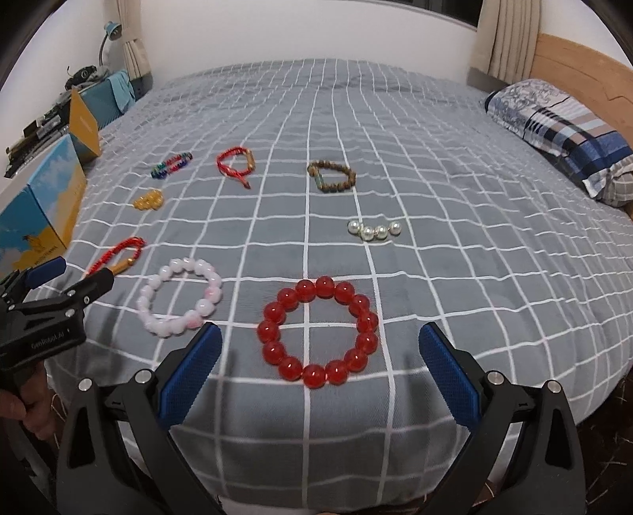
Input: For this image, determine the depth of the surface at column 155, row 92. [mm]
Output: Approximately 774 mm.
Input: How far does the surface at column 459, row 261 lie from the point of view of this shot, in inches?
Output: Roughly 7.6 in.
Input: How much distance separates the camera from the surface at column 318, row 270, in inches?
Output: About 7.0 in from the camera.
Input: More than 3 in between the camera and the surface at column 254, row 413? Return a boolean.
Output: true
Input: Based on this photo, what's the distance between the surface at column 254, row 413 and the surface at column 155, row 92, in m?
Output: Looks like 1.368 m.
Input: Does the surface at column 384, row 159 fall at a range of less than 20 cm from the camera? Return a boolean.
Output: false
